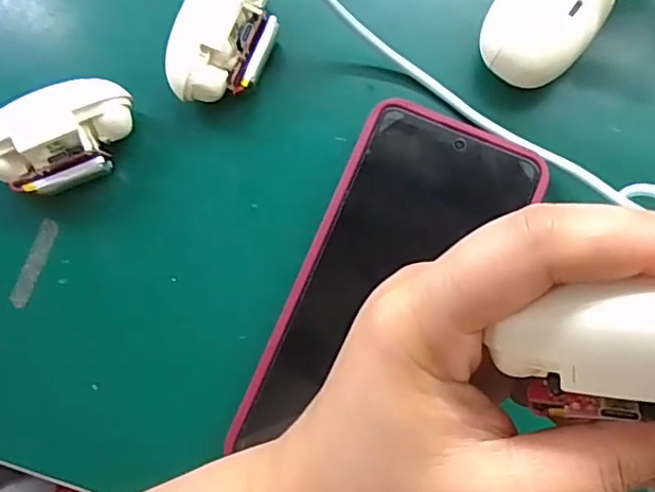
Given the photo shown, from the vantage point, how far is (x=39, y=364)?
26.4 cm

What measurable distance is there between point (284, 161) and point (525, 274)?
0.541 ft

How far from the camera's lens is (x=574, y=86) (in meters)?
0.27

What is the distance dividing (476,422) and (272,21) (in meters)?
0.19

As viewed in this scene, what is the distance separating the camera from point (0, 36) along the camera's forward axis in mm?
289

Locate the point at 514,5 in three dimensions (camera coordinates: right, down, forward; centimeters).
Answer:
(7.9, -10.1, 24.8)

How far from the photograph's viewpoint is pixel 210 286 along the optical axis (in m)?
0.26

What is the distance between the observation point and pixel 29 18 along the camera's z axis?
0.29 m

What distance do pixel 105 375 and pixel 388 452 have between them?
0.541ft

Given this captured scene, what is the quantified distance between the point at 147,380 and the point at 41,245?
76 millimetres

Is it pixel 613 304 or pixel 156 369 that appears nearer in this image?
pixel 613 304

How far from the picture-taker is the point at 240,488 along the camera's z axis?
17.5 centimetres

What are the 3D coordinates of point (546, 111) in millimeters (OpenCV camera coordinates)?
(100, -61, 267)

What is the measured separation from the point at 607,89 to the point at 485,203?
83 mm

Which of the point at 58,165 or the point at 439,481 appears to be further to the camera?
the point at 58,165

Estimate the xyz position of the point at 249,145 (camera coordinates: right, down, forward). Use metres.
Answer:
(-0.035, -0.045, 0.275)

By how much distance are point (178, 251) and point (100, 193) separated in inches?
1.77

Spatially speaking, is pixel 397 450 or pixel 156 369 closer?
pixel 397 450

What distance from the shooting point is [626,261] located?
12.0 cm

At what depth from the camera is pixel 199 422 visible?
256 mm

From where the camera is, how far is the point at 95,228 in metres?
0.27
